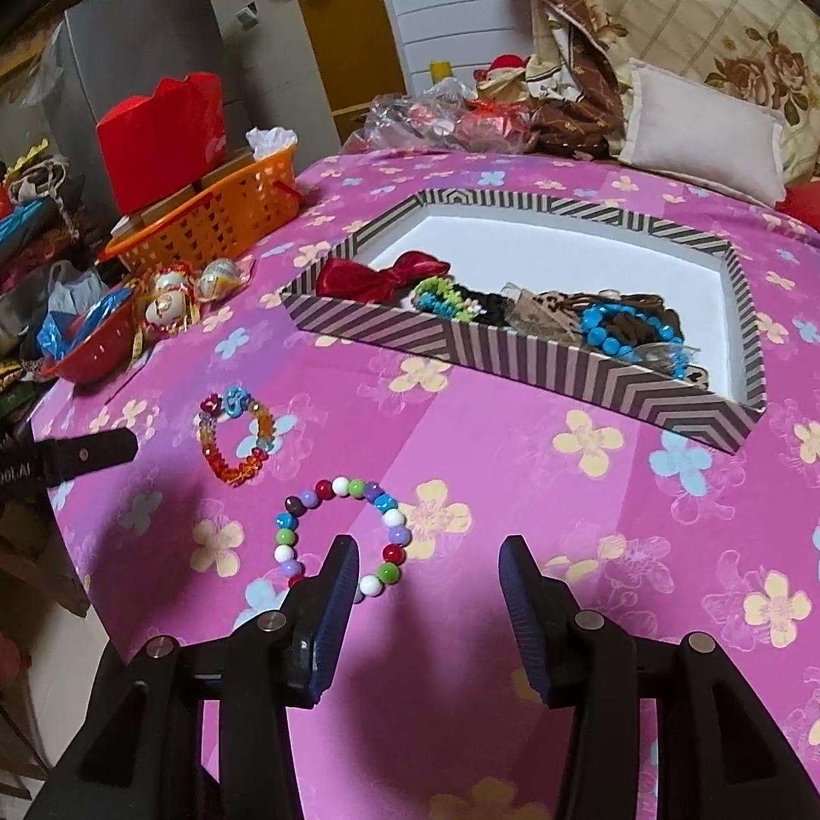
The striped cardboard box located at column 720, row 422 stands 32 millimetres high.
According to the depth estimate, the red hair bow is 271 millimetres from the camera.
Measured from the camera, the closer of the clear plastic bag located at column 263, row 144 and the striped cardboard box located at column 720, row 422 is the striped cardboard box.
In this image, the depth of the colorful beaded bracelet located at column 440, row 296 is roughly 259 millimetres.
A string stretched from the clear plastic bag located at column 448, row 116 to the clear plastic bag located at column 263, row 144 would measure 547 millimetres.
